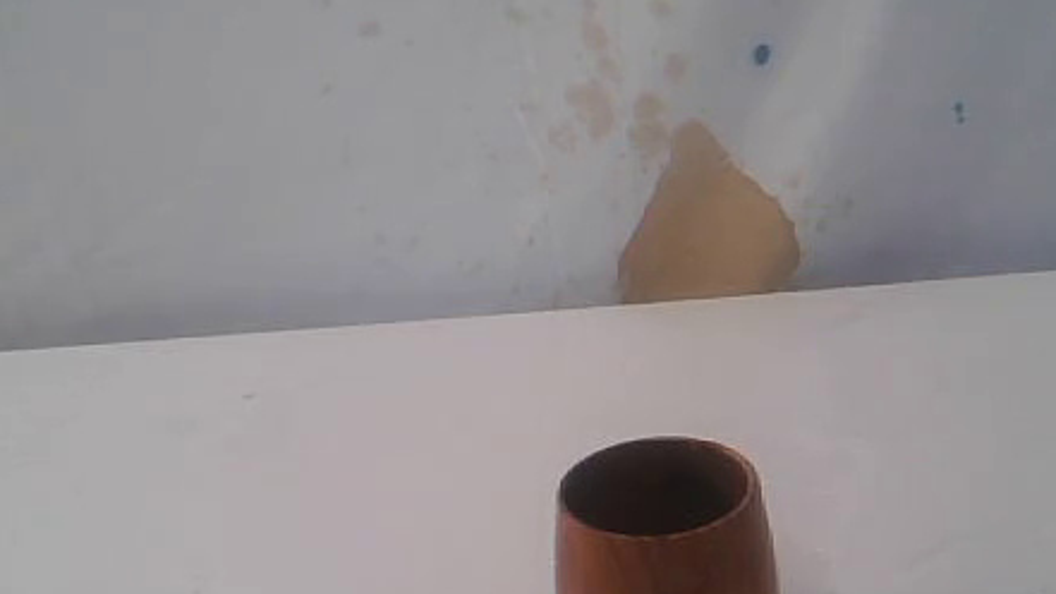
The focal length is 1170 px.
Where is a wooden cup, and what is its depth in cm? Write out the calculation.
Pixel: (664, 568)
Edges: (556, 577), (777, 577)
Size in pixels = 777 - 556 = 221 px
Actual size: about 7.2 cm
Distance = focal length * actual size / size in pixels = 1170 * 7.2 / 221 = 38.1 cm
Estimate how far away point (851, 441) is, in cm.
54.6
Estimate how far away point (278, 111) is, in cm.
69.6
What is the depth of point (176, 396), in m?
0.690
